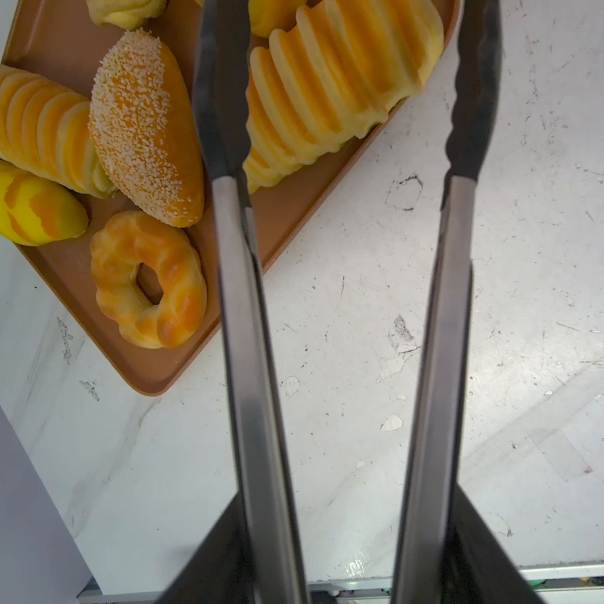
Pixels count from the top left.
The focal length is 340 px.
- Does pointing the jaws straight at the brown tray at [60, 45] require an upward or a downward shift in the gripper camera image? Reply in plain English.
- Up, toward the brown tray.
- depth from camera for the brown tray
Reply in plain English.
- 10.4 inches or so.
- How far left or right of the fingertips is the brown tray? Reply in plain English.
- Maybe 8.8 inches left.
